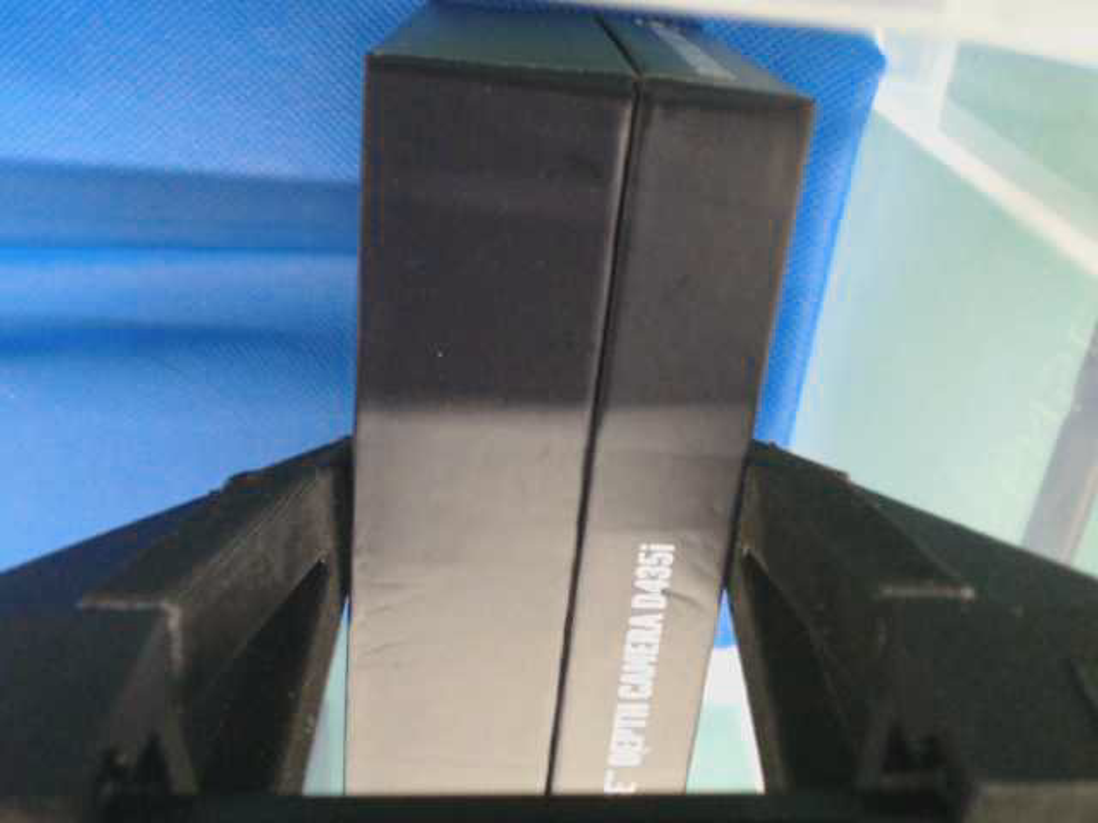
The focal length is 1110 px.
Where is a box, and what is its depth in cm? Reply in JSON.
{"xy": [568, 431], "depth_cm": 13.6}
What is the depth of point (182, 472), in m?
0.245
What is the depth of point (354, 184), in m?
0.212
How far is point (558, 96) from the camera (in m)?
0.117
